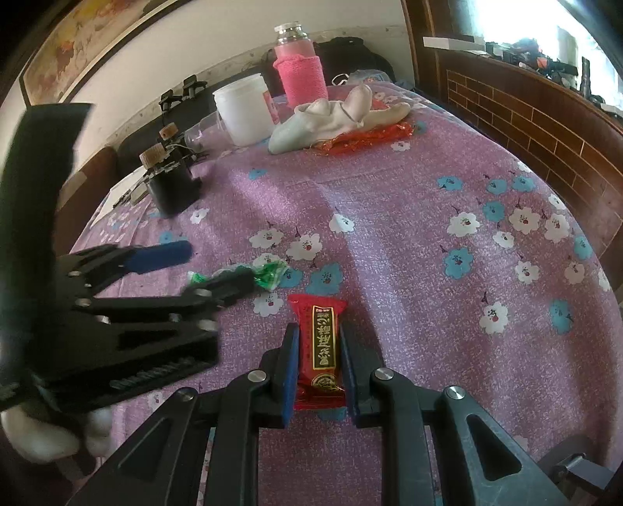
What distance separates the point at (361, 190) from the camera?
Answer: About 19.1 centimetres.
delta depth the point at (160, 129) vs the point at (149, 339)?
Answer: About 101.9 centimetres.
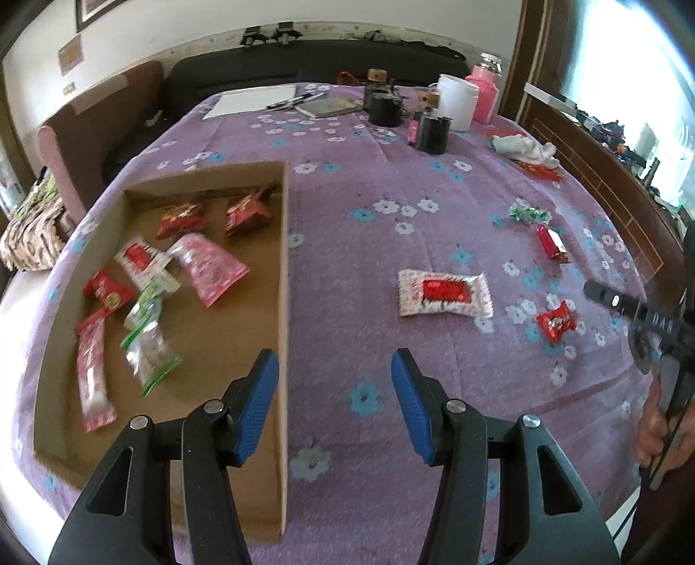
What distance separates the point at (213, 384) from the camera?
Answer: About 15.5 centimetres.
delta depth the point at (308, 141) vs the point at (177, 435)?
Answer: About 28.7 centimetres.
